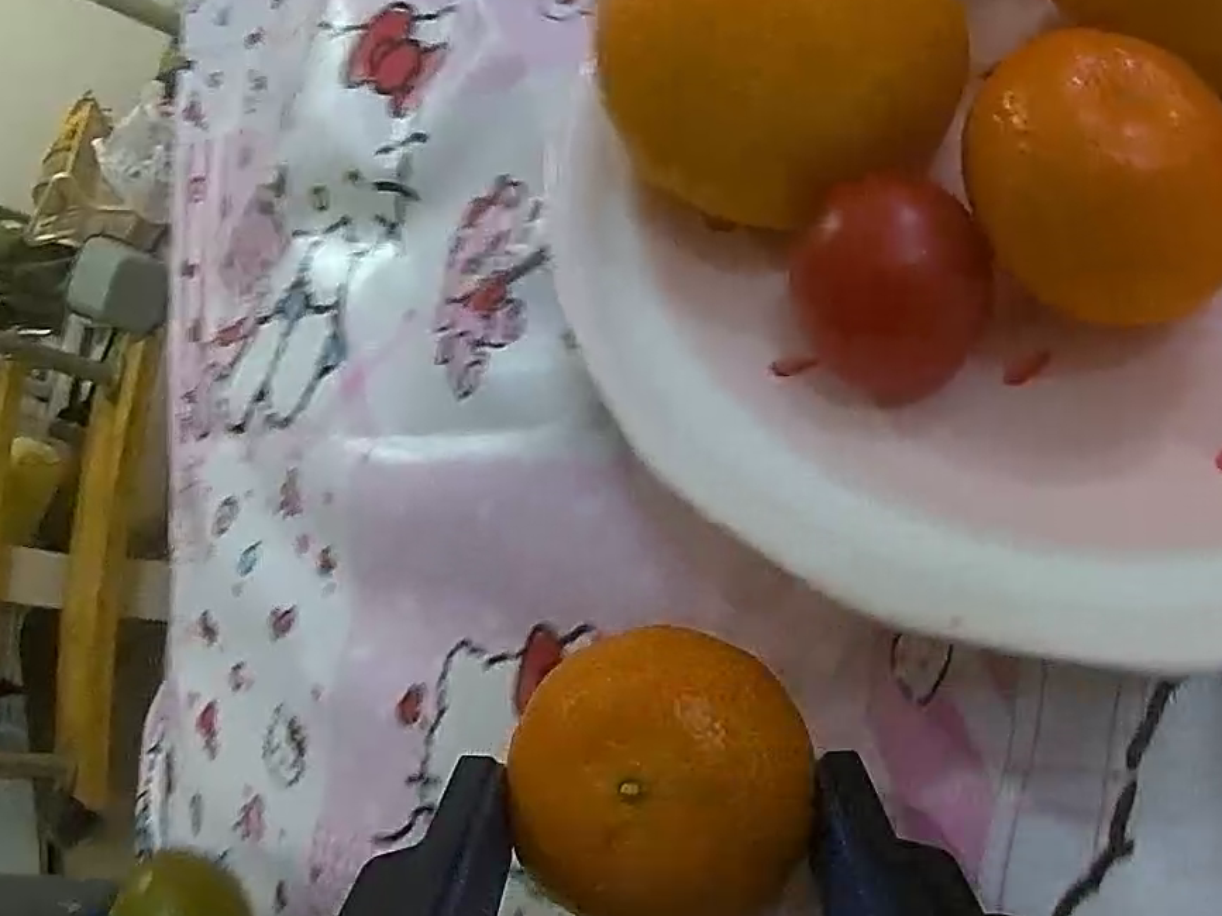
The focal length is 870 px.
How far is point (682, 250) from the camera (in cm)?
14.7
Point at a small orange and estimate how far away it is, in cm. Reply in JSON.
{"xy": [658, 763], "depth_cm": 10.5}
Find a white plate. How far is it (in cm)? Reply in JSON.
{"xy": [1064, 502], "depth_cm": 11.0}
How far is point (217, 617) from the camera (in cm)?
21.4
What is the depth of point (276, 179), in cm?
22.7
